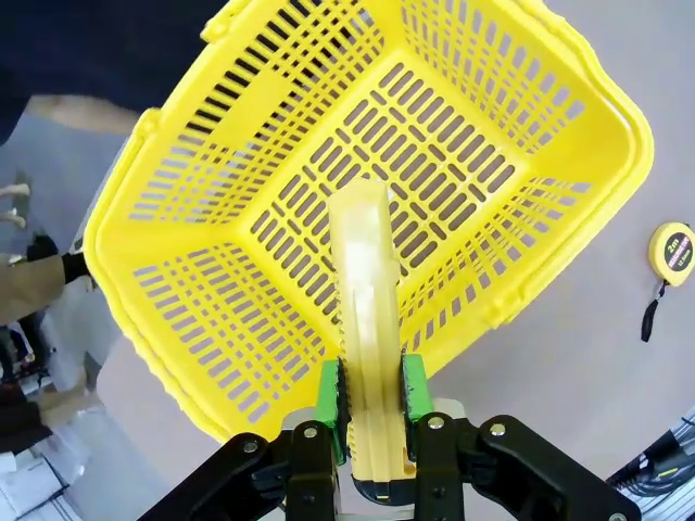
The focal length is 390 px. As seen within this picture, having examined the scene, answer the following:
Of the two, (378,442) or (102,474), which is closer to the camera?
(378,442)

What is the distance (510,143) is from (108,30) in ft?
1.342

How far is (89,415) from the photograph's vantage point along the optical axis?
6.723 ft

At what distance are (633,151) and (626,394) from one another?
31.6cm

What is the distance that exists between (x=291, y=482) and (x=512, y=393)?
366 millimetres

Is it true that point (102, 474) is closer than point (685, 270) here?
No

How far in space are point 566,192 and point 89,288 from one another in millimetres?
2227

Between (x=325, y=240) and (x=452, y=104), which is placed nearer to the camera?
(x=452, y=104)

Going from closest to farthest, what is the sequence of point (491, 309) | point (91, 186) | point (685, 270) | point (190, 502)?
point (190, 502) < point (491, 309) < point (685, 270) < point (91, 186)

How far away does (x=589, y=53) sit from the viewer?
159 millimetres

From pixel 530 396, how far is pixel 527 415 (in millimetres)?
23

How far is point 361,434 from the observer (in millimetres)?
145

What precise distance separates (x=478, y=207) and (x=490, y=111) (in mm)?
94

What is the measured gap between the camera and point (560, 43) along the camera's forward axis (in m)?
0.167

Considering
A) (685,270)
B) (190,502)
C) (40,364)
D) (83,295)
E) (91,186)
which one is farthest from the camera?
(40,364)

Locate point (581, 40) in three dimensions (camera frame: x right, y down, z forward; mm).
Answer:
(126, -120, 159)

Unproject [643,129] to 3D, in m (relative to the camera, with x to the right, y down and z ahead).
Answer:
(0.156, -0.071, 0.155)

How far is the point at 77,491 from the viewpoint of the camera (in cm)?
239.5

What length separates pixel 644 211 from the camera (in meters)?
0.316

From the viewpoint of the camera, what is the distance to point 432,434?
0.322 feet

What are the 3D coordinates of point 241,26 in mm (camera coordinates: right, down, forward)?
(-69, -157, 221)

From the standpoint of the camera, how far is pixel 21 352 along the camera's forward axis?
1.917 metres

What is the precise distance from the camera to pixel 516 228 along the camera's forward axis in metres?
0.256
